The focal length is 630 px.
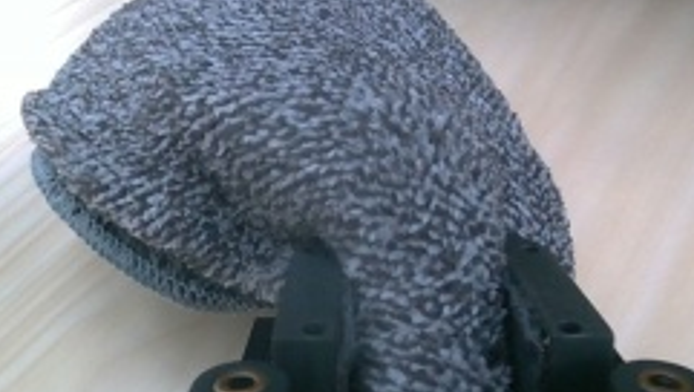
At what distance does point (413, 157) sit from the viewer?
0.091m

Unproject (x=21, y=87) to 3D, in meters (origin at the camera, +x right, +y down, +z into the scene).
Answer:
(-0.104, -0.034, 0.204)

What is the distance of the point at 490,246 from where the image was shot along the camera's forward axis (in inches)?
3.56

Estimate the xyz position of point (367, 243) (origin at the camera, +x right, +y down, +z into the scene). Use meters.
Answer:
(0.003, 0.007, 0.087)

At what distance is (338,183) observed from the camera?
0.089 metres

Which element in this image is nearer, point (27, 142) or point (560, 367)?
point (560, 367)

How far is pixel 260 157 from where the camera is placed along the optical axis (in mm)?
91

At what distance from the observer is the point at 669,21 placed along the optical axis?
0.240 meters

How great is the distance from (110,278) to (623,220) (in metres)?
0.150

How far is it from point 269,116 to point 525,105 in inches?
5.54

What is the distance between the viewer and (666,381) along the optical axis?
70 millimetres

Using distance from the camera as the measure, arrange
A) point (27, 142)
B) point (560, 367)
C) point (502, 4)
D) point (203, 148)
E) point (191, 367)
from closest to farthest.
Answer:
point (560, 367) < point (203, 148) < point (191, 367) < point (27, 142) < point (502, 4)

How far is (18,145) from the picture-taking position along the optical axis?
0.626 ft

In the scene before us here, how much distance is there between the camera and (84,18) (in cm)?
22.3

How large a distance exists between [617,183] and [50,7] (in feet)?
0.660

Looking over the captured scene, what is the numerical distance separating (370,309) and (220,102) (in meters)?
0.038

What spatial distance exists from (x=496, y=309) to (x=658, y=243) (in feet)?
0.397

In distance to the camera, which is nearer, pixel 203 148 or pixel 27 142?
pixel 203 148

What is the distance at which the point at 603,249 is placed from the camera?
182mm

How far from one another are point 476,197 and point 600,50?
0.537 ft

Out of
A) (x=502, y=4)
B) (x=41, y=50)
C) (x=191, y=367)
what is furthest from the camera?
(x=502, y=4)

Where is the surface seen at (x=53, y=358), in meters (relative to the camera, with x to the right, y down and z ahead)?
(-0.074, 0.041, 0.155)

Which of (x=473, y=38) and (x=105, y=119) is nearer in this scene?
(x=105, y=119)
